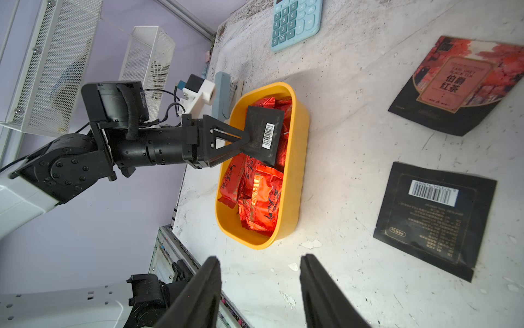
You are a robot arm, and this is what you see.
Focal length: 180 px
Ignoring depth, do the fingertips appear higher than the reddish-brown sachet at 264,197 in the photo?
no
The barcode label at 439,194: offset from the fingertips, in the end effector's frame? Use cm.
right: 18.4, down: 2.5, forward: 9.2
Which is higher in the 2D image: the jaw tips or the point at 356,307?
the jaw tips
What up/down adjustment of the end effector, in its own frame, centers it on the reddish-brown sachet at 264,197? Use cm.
down: 8.9
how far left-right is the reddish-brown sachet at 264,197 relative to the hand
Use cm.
right: 0.8
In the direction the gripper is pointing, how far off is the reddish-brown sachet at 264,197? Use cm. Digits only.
17.1
